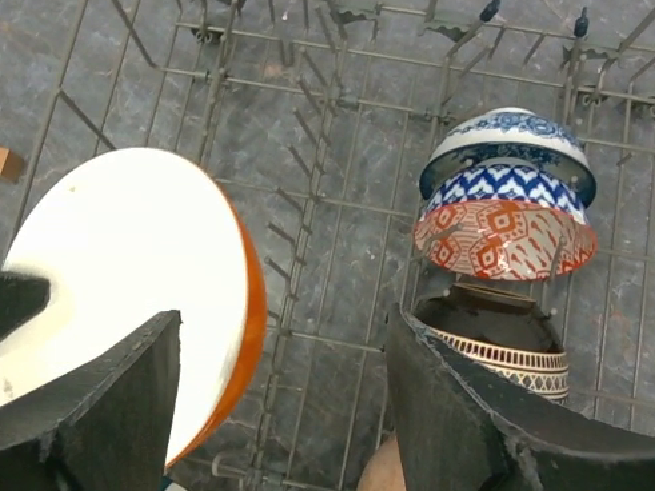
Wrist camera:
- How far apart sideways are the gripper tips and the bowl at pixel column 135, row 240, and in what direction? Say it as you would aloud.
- Left by six centimetres
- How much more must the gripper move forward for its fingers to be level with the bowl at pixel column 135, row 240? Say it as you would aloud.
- Seven centimetres
